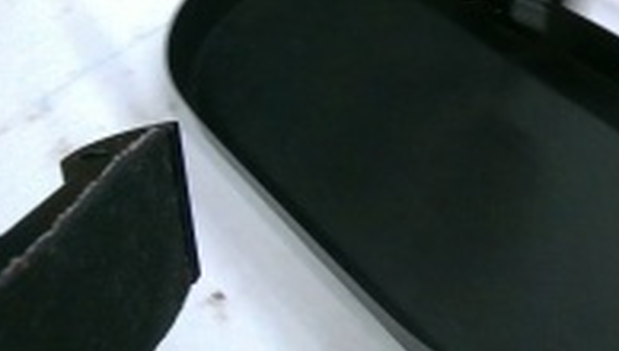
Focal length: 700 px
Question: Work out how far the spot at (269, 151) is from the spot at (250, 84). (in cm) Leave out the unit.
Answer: 4.6

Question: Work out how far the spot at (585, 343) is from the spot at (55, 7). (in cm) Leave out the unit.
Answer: 35.7

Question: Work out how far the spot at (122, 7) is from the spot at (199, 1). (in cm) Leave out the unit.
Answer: 6.9

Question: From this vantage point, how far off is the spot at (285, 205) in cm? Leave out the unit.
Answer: 30.6

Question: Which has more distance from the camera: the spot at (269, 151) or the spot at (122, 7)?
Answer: spot at (122, 7)

